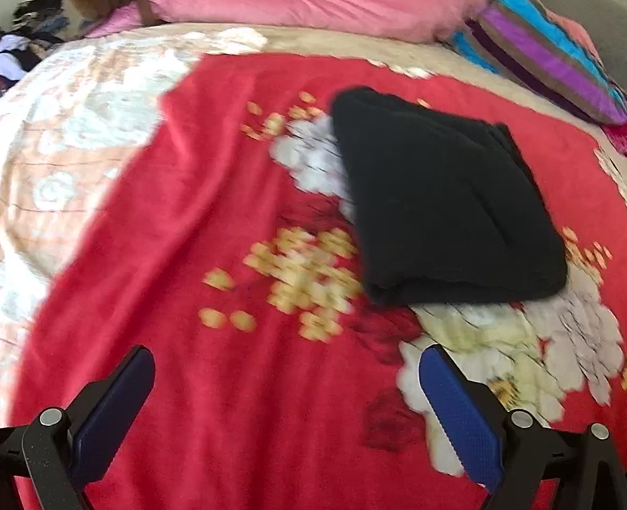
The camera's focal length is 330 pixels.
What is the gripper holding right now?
The gripper is holding nothing; its jaws are open.

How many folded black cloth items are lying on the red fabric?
One

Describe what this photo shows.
A folded black cloth item lies on a red fabric with yellow, white and dark red flowers. Under the red fabric is a pale beige sheet with a floral pattern. Pink fabric and a striped cushion-like item are along the far edge, and a pile of dark and light cloth is in the upper left corner.

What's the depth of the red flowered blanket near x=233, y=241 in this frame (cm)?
25.3 centimetres

